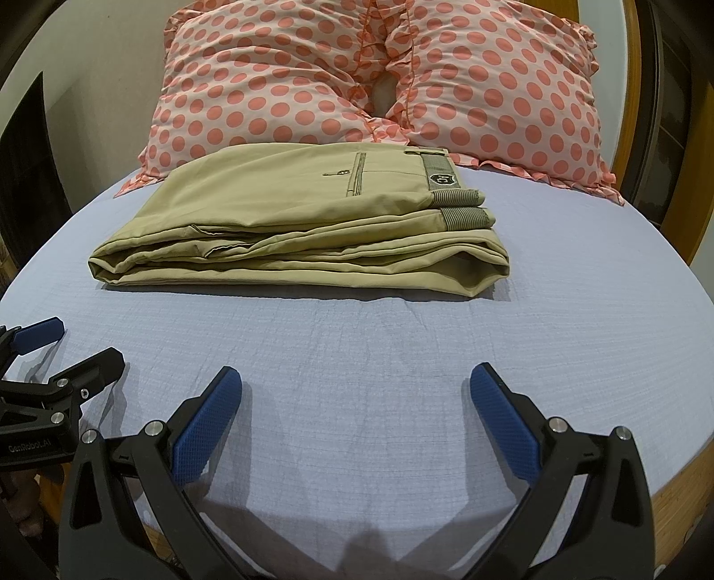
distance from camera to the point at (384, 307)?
14.8 cm or so.

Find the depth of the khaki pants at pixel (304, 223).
16.1 cm.

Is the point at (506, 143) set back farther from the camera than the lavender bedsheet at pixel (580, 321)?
Yes

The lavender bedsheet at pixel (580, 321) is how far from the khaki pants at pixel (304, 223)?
It's about 18.9 cm.

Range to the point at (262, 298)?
15.3 cm.

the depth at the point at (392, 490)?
Roughly 8.2 cm.

